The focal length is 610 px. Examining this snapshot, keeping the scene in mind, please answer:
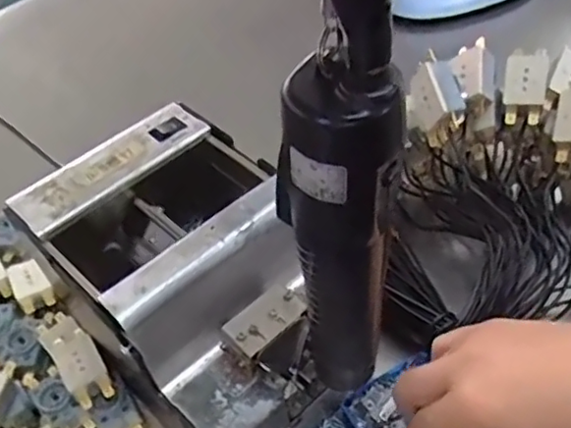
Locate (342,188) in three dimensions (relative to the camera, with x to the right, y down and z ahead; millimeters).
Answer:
(18, -8, 194)

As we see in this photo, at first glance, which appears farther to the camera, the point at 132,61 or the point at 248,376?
the point at 132,61

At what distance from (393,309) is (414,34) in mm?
445

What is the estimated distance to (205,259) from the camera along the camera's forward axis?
12.44 inches

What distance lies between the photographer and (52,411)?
40.3cm

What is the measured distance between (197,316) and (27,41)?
50.2 centimetres

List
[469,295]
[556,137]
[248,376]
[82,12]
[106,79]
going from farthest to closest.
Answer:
[82,12] → [106,79] → [469,295] → [556,137] → [248,376]

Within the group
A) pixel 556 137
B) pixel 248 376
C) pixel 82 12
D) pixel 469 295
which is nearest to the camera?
pixel 248 376

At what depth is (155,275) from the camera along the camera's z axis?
1.011 feet

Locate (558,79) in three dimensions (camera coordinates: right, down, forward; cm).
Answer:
(19.9, -9.8, 44.5)

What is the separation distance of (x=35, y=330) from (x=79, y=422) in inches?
3.16

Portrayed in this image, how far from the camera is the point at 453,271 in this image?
489 millimetres

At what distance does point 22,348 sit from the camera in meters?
0.438

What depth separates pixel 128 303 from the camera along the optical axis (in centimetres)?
29.8

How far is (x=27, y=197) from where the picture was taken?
13.93 inches

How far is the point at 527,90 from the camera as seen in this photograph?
42.2 cm

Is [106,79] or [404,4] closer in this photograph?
[106,79]

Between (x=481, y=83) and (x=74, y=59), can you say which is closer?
(x=481, y=83)

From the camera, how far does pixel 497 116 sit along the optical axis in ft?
1.422

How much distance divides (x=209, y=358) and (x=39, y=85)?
1.462 ft

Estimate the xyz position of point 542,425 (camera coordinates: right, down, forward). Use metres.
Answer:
(0.130, 0.107, 0.296)

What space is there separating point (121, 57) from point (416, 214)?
0.357m

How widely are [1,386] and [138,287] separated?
15.8cm
